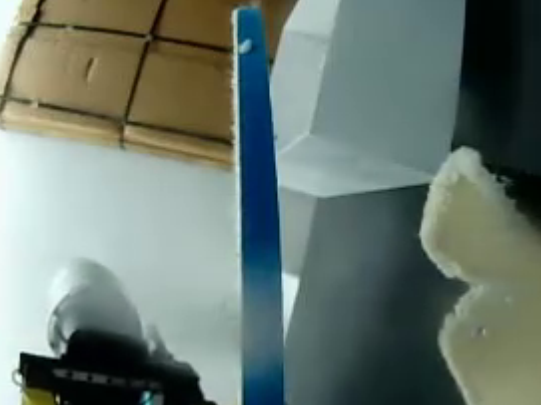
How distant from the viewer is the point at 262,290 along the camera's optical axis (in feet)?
0.273

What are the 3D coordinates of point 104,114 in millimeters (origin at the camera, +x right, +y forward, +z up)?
(-590, 1418, 329)

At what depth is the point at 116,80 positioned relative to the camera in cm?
143.0

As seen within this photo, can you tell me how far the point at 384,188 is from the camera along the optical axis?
1.654 feet

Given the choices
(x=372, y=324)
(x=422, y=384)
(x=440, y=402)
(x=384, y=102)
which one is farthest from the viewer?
(x=372, y=324)

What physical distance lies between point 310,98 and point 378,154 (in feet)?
1.237

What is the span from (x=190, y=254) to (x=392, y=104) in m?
1.278

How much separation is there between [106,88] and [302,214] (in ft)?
2.876

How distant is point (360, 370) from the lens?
43.8cm

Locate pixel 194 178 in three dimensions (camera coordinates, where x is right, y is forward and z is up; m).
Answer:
(-0.283, 1.566, 0.093)

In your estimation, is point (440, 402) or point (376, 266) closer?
point (440, 402)

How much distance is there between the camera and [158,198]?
5.048ft

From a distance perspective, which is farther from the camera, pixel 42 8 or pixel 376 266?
pixel 42 8

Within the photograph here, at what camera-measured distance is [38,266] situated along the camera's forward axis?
56.37 inches

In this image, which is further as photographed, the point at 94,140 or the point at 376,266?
the point at 94,140

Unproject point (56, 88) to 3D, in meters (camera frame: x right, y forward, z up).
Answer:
(-0.787, 1.395, 0.448)

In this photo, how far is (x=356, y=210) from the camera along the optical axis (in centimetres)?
57.7

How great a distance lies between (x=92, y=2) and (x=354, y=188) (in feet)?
4.697

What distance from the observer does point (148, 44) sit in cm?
145.5

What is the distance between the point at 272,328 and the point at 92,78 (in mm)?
1566

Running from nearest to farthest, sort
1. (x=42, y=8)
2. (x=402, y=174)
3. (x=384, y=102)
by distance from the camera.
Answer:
(x=384, y=102)
(x=402, y=174)
(x=42, y=8)

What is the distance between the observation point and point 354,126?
1.182 ft

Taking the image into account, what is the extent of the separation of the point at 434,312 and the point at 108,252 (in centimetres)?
137.4
